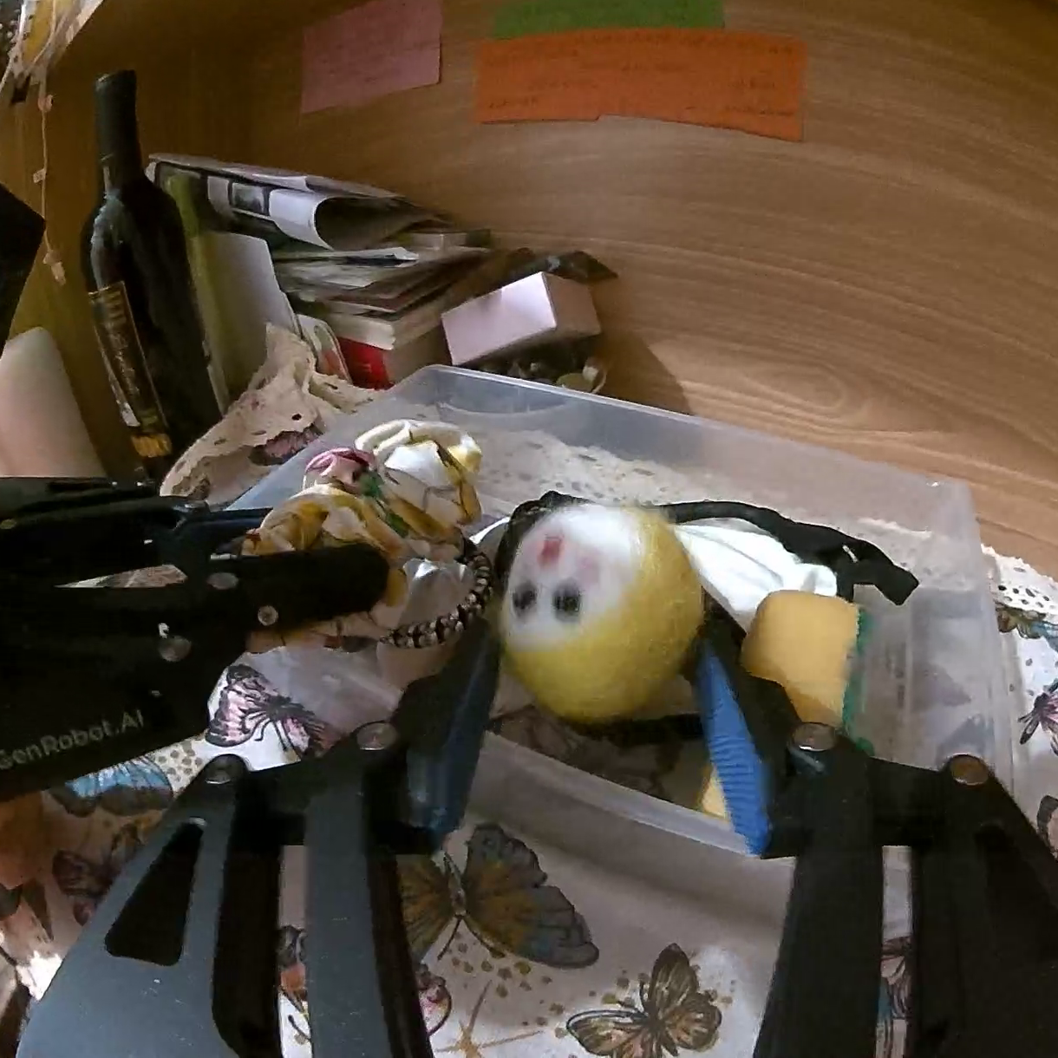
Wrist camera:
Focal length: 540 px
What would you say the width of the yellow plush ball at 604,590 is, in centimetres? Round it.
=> Approx. 4 centimetres.
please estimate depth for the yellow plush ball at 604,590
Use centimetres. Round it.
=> Approx. 10 centimetres.
